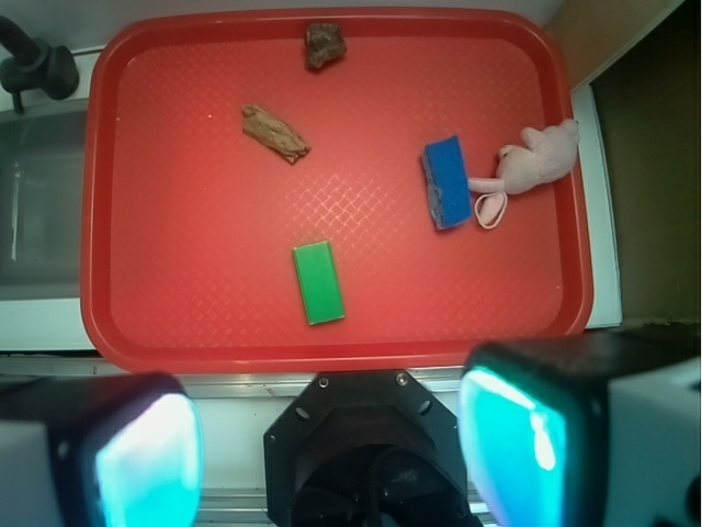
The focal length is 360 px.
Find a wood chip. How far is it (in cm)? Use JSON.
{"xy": [274, 132], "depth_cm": 29.8}
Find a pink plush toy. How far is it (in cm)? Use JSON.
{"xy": [538, 157], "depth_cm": 28.5}
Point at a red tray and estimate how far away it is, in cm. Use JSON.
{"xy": [185, 275], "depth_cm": 29.1}
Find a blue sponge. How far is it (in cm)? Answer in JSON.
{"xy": [445, 181], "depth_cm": 29.1}
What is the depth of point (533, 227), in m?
0.300
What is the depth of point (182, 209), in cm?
29.4
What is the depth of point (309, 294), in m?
0.288
